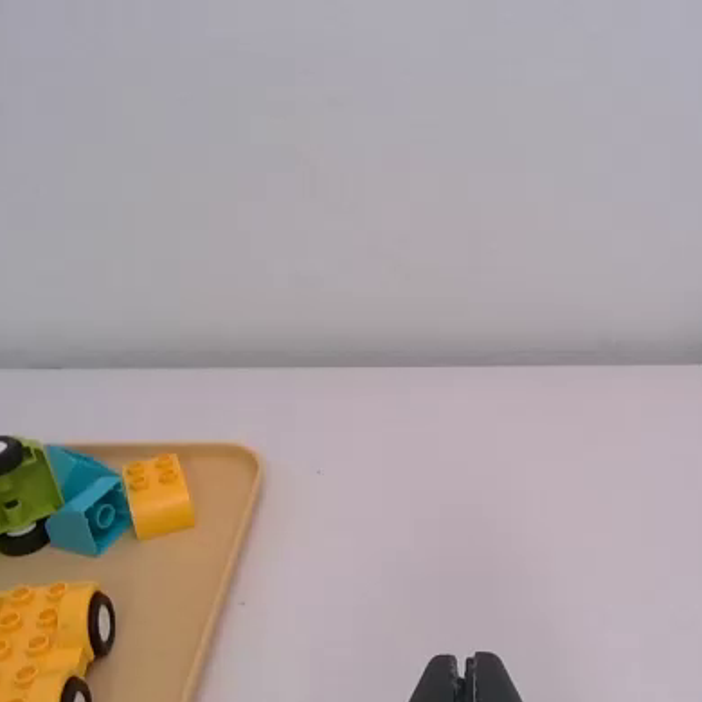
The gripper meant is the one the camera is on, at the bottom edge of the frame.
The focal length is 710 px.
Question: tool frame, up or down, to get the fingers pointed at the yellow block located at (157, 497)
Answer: down

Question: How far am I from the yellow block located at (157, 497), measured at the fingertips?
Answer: about 33.5 cm

